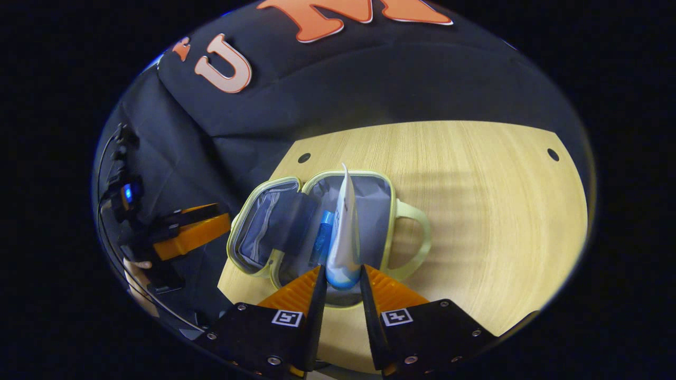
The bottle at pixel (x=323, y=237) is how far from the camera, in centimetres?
Approximately 33.6 cm
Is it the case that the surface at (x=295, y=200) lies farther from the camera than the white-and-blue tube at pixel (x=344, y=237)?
Yes
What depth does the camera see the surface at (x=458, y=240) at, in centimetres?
Approximately 24.5 cm
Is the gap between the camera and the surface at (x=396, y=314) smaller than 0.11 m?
Yes
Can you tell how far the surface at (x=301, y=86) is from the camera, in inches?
Approximately 15.7 in
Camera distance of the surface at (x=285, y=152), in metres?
Approximately 0.787 m
